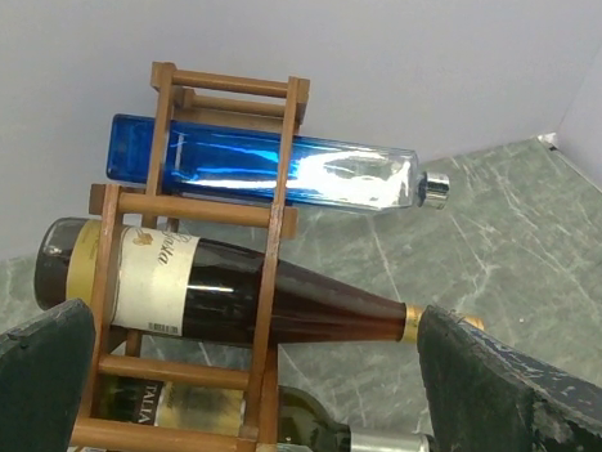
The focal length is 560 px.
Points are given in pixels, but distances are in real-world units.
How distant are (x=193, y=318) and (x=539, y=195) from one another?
0.58 meters

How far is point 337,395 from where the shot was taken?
0.52 meters

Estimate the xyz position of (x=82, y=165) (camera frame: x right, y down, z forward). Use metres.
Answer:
(-0.226, -0.062, 0.568)

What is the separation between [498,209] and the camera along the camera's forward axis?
2.440ft

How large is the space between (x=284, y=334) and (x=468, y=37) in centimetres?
47.9

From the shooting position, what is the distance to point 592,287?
0.66 metres

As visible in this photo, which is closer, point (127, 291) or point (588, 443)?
point (588, 443)

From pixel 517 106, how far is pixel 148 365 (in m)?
0.68

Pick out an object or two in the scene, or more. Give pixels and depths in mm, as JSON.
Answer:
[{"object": "rack", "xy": [183, 207], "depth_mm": 357}]

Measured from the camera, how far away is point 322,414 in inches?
15.80

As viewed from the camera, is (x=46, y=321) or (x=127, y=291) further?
(x=127, y=291)

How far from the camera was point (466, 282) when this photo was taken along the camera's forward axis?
2.110 feet

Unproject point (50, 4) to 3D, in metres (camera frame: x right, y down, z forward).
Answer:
(-0.210, -0.185, 0.461)

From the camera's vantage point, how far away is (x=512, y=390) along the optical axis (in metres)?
0.09

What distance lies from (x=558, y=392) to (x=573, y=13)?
2.563ft

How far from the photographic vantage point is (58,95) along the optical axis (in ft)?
1.68

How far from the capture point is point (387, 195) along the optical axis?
0.51 m
